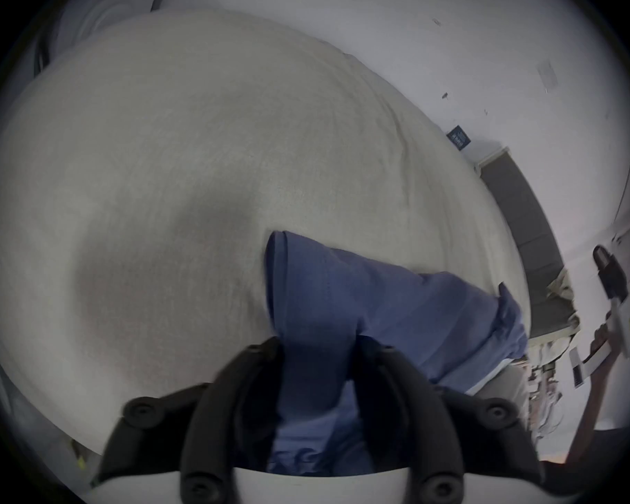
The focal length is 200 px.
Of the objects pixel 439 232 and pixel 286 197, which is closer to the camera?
pixel 286 197

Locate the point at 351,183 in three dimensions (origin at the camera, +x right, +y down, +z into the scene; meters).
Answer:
(0.034, -0.063, 0.173)

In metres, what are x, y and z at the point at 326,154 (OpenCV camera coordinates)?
(0.011, -0.093, 0.171)

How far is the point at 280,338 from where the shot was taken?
10.0cm

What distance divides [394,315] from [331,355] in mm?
66

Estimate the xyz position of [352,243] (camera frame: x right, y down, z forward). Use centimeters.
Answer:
(2.9, -0.6, 14.8)

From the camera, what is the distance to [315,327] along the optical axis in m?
0.101

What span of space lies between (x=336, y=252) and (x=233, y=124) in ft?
0.435

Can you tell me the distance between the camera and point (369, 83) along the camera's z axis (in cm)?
39.4

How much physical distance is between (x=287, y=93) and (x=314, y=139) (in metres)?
0.084

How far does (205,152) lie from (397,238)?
17.9 cm

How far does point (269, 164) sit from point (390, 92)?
673 millimetres

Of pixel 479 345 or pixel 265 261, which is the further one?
pixel 479 345

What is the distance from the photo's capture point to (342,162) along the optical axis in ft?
0.585

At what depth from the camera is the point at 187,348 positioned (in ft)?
0.246

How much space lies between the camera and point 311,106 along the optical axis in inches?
7.55

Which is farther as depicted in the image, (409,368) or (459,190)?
(459,190)

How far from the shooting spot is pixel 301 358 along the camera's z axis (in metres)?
0.097

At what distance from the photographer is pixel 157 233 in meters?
0.084

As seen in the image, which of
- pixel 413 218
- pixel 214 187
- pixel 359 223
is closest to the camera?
pixel 214 187

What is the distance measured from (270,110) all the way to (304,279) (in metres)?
0.166

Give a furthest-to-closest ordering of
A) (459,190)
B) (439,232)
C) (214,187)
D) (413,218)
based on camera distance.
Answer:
(459,190) > (439,232) > (413,218) > (214,187)

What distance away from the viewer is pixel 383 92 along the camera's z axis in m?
0.430
